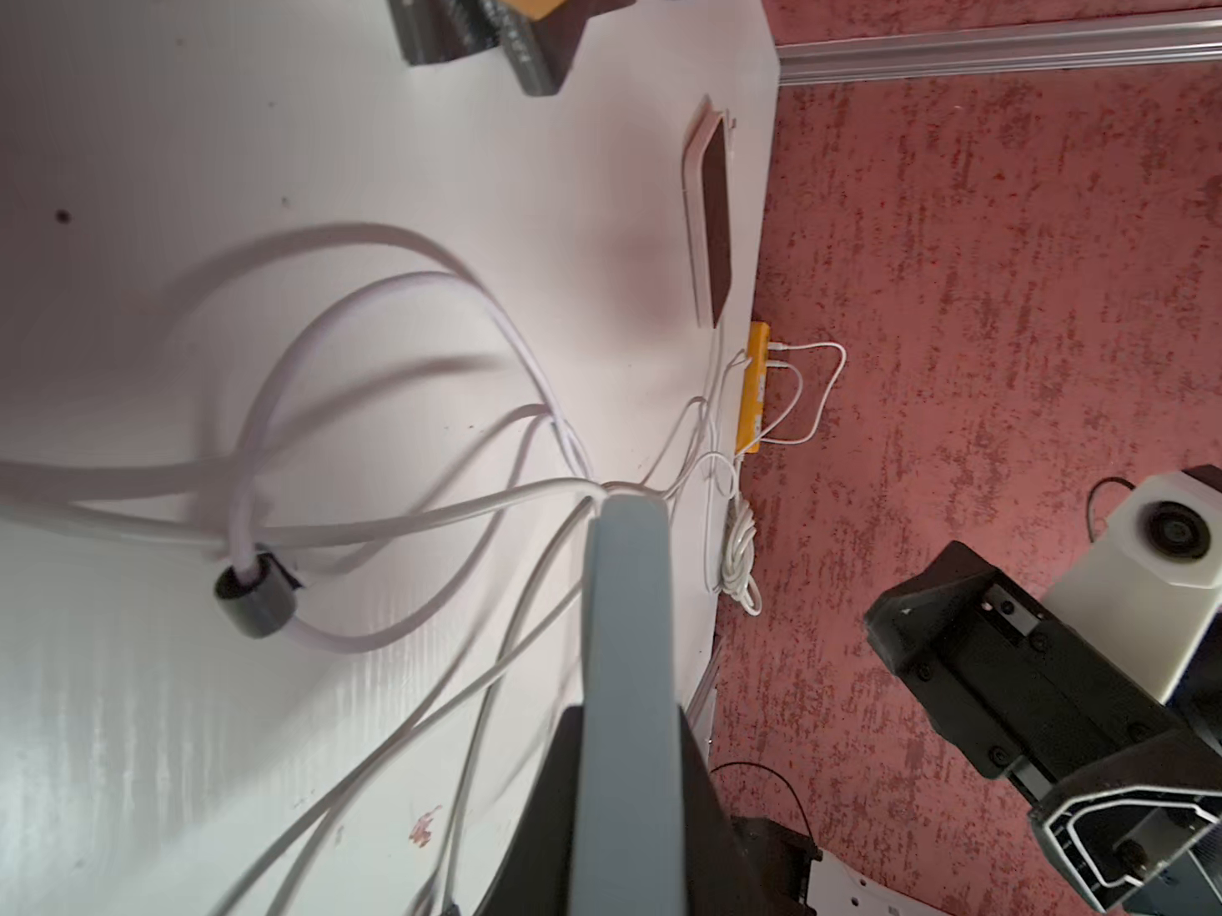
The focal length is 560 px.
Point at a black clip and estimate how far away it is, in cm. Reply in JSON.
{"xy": [252, 599], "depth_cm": 11.7}
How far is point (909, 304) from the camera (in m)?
0.69
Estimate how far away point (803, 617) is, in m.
0.78
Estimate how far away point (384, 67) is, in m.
0.15
